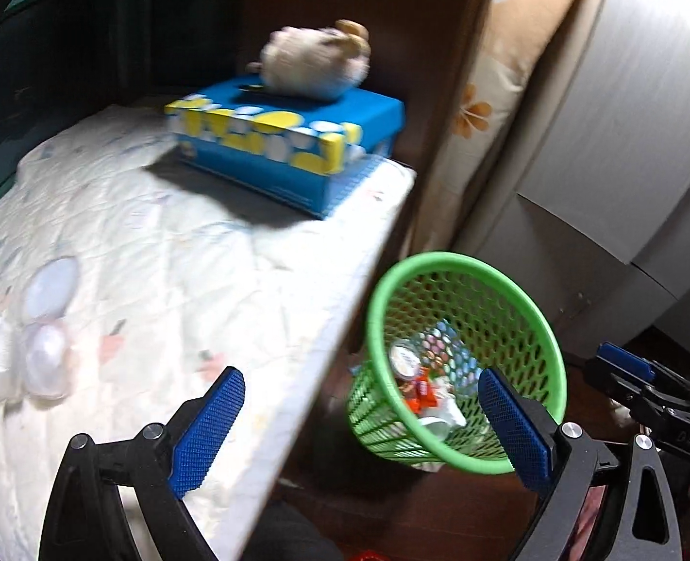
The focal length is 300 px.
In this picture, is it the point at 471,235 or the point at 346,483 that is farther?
the point at 471,235

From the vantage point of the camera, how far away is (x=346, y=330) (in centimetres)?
22.7

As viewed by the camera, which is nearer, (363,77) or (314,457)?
(363,77)

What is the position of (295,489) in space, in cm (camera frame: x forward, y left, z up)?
(57.6, 12.3, -49.2)

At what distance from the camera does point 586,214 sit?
0.476 metres

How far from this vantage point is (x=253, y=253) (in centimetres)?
24.0

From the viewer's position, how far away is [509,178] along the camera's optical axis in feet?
1.916

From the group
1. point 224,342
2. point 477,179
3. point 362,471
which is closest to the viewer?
point 224,342

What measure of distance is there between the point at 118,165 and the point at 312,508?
2.550ft

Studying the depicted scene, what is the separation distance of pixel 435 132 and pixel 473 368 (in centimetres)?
36.3

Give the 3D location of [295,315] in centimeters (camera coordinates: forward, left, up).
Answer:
(21.0, 3.5, -2.5)

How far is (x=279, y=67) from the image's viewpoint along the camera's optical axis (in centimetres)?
21.6

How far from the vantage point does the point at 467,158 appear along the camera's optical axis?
0.612 metres

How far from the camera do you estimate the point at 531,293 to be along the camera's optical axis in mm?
706

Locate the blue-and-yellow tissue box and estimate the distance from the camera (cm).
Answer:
(287, 150), 22.0 cm

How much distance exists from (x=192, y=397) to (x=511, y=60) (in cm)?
70.1

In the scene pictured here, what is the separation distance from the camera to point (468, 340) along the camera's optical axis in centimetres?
43.6

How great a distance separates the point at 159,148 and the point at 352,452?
2.444ft
